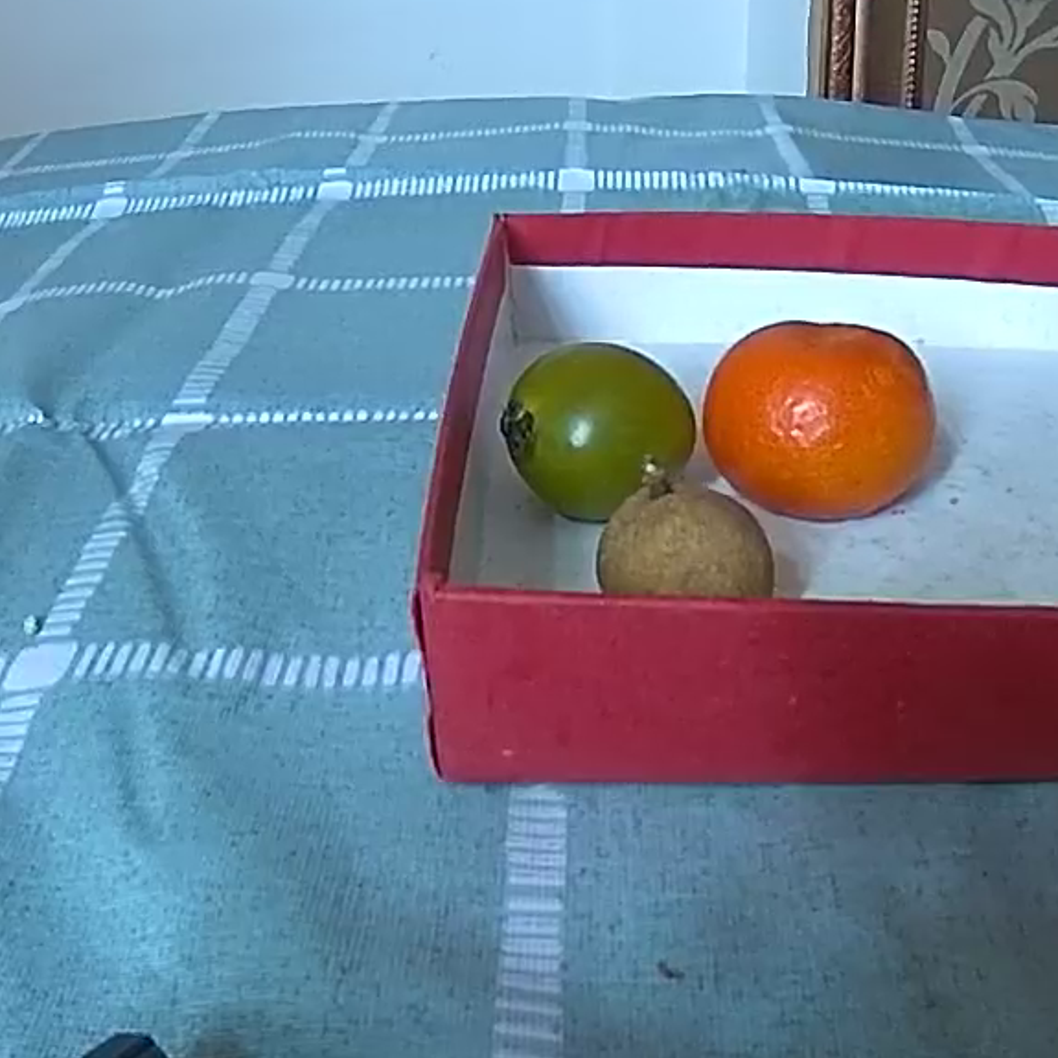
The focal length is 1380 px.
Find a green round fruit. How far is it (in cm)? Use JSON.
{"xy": [595, 420], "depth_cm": 24.7}
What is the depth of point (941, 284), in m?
0.34
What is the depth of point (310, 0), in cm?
77.4
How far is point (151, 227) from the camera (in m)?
0.45
